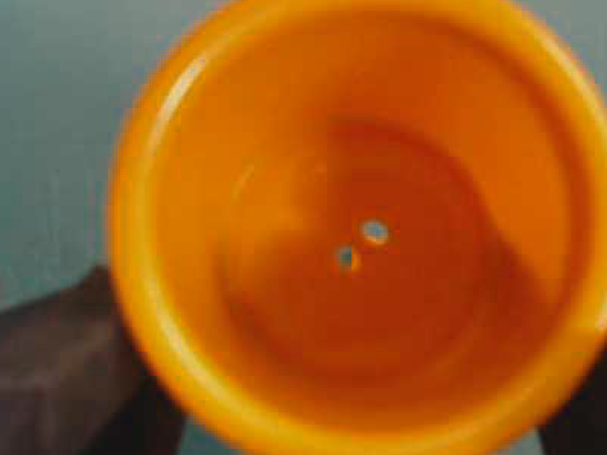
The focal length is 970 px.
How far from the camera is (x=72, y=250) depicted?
24.3 centimetres

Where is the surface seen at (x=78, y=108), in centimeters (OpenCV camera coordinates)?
(-5.7, -3.0, 24.8)

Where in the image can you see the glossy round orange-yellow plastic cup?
[370, 219]

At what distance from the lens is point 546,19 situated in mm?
245

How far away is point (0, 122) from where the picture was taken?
0.249 m

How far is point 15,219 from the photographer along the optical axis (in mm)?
245

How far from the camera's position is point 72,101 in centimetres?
24.8

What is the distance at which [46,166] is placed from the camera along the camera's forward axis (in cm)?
24.7

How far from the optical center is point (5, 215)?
0.806ft

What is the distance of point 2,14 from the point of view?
252 millimetres

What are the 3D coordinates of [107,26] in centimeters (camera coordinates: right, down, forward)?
(-5.0, -5.2, 25.0)
